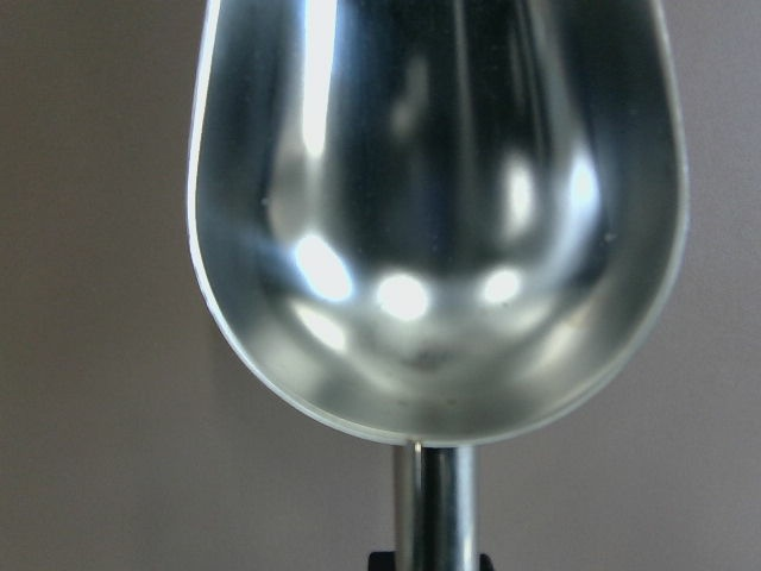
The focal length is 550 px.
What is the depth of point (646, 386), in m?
0.229
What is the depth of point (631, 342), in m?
0.122
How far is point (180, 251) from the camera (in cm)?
20.2
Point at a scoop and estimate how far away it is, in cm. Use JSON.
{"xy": [436, 190], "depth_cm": 12.8}
